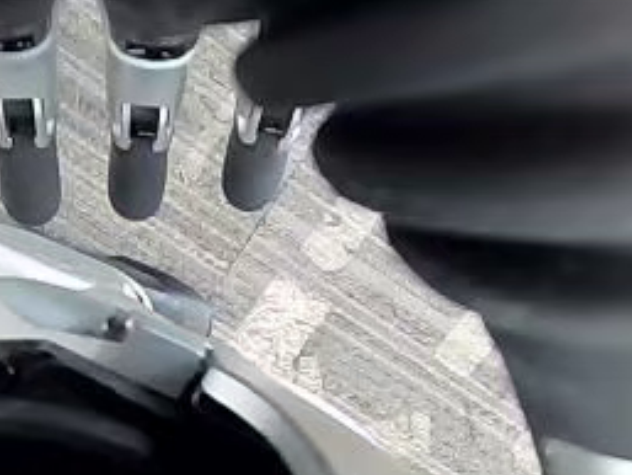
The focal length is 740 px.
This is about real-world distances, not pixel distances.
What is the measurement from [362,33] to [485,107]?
1.2cm

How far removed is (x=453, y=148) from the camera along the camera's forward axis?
67mm

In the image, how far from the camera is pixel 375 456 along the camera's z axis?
9.1 cm

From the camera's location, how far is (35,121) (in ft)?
0.542

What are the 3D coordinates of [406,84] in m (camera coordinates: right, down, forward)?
(0.007, -0.013, 0.067)

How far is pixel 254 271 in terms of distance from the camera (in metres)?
0.724

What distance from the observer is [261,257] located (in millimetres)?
725

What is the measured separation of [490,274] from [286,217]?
25.81 inches

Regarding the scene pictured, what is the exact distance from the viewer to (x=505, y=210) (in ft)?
0.219

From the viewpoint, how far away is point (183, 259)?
70.6cm

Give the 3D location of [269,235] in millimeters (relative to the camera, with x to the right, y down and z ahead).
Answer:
(-47, -2, 725)

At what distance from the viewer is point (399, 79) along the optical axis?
6.7 centimetres

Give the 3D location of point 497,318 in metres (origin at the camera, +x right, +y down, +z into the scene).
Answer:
(0.017, 0.008, 0.075)

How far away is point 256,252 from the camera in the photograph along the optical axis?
723 millimetres

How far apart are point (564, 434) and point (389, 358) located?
2.238ft
